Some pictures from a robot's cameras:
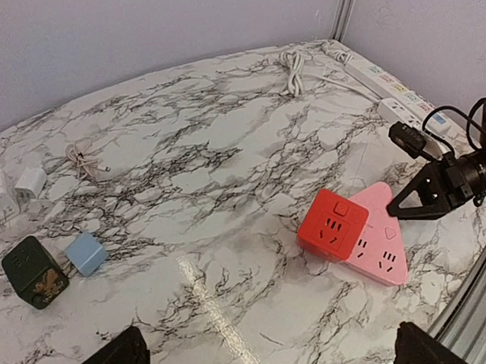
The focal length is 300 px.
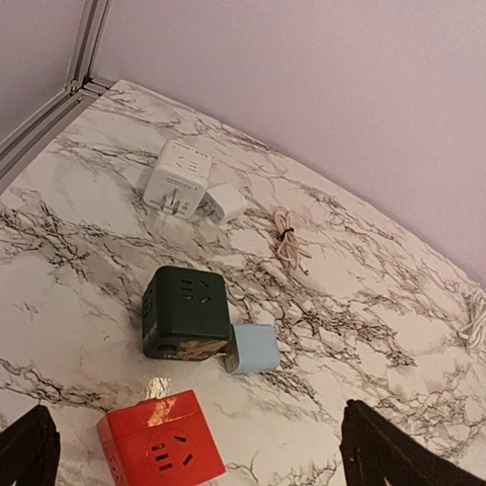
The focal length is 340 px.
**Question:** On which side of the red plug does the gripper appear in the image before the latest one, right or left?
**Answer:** left

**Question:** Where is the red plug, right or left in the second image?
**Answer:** left

